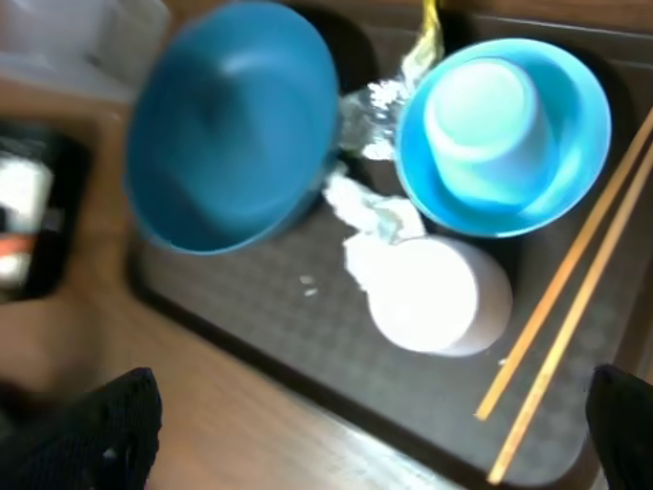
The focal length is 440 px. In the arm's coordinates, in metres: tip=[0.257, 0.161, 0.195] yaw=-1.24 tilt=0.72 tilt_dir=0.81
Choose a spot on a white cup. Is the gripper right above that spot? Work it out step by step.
White cup: pixel (441, 304)
Going straight down, the gripper lands at: (482, 356)
Error right in the image ≈ -0.008 m
Error up in the image ≈ 0.029 m
Image right, in the arm's axes = (cos(yaw), sin(yaw)) = (cos(-1.24), sin(-1.24)) = (0.325, -0.946)
Image up, in the arm's axes = (-sin(yaw), cos(yaw)) = (0.946, 0.325)
Move = error right * image right + error up * image up = -0.008 * (0.325, -0.946) + 0.029 * (0.946, 0.325) = (0.025, 0.017) m
Target = tip + move = (0.257, 0.161) + (0.025, 0.017) = (0.282, 0.178) m
Distance to move = sqrt(0.025^2 + 0.017^2) = 0.030 m
Lined up (within 0.02 m)? 0.030 >= 0.02, so no
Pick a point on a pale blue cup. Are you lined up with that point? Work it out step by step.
Pale blue cup: pixel (486, 124)
Going straight down, the gripper lands at: (482, 356)
Error right in the image ≈ 0.018 m
Error up in the image ≈ 0.114 m
Image right, in the arm's axes = (cos(yaw), sin(yaw)) = (cos(-1.24), sin(-1.24)) = (0.325, -0.946)
Image up, in the arm's axes = (-sin(yaw), cos(yaw)) = (0.946, 0.325)
Move = error right * image right + error up * image up = 0.018 * (0.325, -0.946) + 0.114 * (0.946, 0.325) = (0.114, 0.020) m
Target = tip + move = (0.257, 0.161) + (0.114, 0.020) = (0.371, 0.181) m
Distance to move = sqrt(0.114^2 + 0.020^2) = 0.116 m
Lined up (within 0.02 m)? 0.116 >= 0.02, so no
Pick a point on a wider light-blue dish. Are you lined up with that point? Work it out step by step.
Wider light-blue dish: pixel (233, 134)
Going straight down, the gripper lands at: (482, 356)
Error right in the image ≈ -0.204 m
Error up in the image ≈ 0.184 m
Image right, in the arm's axes = (cos(yaw), sin(yaw)) = (cos(-1.24), sin(-1.24)) = (0.325, -0.946)
Image up, in the arm's axes = (-sin(yaw), cos(yaw)) = (0.946, 0.325)
Move = error right * image right + error up * image up = -0.204 * (0.325, -0.946) + 0.184 * (0.946, 0.325) = (0.108, 0.253) m
Target = tip + move = (0.257, 0.161) + (0.108, 0.253) = (0.365, 0.414) m
Distance to move = sqrt(0.108^2 + 0.253^2) = 0.275 m
Lined up (within 0.02 m)? 0.275 >= 0.02, so no
